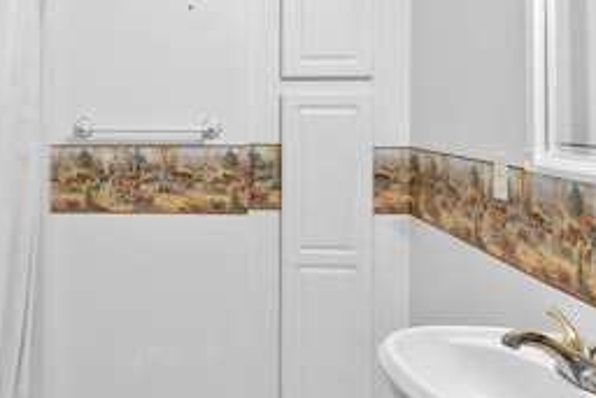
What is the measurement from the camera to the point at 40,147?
235cm

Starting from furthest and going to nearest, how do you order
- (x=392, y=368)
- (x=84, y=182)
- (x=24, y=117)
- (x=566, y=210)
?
(x=84, y=182) → (x=24, y=117) → (x=566, y=210) → (x=392, y=368)

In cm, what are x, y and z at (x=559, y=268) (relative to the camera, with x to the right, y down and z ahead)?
(52, 14, 174)

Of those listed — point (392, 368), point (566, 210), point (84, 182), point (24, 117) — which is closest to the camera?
point (392, 368)

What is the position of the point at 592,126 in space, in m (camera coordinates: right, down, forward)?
(0.59, -0.16, 1.71)

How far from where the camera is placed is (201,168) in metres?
2.59

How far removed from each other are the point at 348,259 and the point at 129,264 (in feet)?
2.59

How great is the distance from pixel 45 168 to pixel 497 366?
1.52 m

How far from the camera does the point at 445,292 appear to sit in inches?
97.7

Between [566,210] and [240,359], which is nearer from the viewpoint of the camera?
[566,210]

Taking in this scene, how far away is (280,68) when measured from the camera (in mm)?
2743

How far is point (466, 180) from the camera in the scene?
7.52ft

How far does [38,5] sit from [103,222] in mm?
778

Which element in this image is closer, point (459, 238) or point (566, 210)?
point (566, 210)

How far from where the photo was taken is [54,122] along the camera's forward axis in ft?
8.22

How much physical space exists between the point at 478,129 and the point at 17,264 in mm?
1365

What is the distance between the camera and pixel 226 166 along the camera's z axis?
2.61 m

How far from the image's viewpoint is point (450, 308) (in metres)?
2.45

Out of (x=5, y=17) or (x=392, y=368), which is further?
(x=5, y=17)

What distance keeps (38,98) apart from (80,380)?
100 centimetres

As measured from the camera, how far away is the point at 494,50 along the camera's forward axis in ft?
6.86

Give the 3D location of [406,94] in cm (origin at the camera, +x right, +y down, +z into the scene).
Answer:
(37, -38, 282)

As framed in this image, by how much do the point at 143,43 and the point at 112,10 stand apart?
16 centimetres
